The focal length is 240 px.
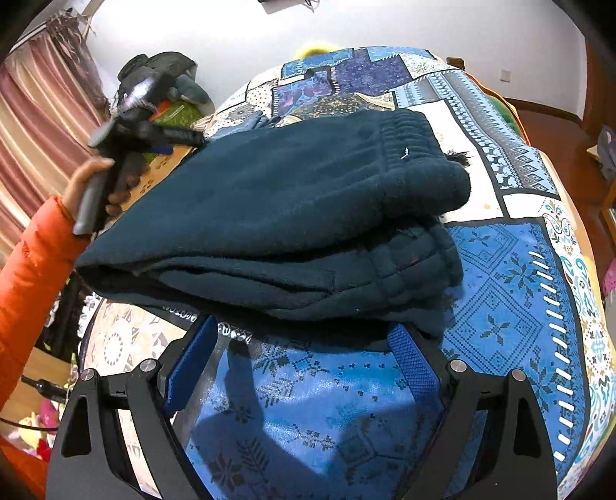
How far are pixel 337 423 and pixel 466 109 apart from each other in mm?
430

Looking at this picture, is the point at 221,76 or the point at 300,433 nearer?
the point at 300,433

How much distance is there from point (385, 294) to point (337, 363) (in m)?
0.046

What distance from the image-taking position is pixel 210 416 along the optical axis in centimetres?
10.2

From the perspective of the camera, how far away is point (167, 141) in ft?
0.720

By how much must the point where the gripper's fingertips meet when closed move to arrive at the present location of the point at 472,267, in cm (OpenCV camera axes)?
(11.6, -2.9, 0.2)

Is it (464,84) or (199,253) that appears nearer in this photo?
(199,253)

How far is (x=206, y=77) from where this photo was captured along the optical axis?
1.276 m

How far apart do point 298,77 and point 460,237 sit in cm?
71.6

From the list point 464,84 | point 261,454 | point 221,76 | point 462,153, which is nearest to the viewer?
point 261,454

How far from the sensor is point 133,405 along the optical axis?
0.153ft

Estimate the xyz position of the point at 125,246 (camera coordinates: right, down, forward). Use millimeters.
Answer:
(-115, -6, 125)

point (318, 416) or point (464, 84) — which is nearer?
point (318, 416)

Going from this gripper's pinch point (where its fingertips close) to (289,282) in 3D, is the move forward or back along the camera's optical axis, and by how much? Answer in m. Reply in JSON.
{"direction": "back", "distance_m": 0.032}

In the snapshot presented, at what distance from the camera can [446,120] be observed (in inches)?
10.15

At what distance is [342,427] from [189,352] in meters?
0.076

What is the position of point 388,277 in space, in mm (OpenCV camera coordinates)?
(34, 8, 89)

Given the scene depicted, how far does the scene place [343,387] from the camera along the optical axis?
101 millimetres

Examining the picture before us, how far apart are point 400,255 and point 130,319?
0.200 m

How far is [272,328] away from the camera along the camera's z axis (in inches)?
5.13

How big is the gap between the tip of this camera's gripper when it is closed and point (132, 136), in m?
0.249

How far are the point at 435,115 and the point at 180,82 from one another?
1.692m

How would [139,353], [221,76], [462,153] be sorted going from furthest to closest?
[221,76], [462,153], [139,353]

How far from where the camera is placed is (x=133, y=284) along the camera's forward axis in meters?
0.158

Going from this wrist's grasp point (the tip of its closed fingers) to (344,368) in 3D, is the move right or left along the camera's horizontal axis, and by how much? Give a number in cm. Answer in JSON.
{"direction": "right", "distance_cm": 2.0}

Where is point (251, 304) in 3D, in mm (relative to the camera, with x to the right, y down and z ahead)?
(-22, 22, 104)

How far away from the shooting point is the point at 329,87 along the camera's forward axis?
0.524 m
